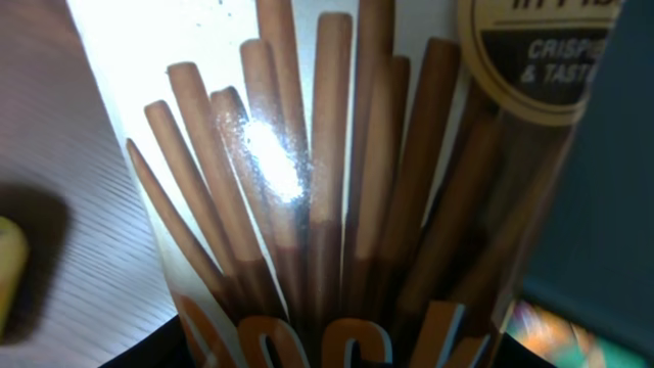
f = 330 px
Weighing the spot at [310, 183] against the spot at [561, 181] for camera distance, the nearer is the spot at [310, 183].
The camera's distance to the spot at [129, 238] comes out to 202 millimeters.
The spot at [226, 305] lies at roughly 67 millimeters from the camera.
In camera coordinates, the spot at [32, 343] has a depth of 210 millimeters.
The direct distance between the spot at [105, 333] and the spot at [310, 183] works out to 228 millimeters.
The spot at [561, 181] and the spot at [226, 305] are 158 millimeters apart.
